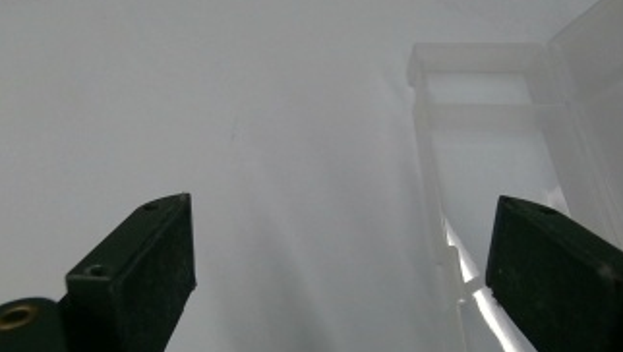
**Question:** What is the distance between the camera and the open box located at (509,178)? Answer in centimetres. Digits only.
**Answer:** 21.2

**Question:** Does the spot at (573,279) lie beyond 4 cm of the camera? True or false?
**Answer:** True.

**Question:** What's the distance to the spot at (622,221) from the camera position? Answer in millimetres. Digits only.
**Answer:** 202

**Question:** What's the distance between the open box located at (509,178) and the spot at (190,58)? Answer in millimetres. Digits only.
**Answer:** 189

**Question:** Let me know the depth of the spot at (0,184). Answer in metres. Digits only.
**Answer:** 0.205

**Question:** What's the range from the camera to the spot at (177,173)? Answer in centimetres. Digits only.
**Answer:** 21.0

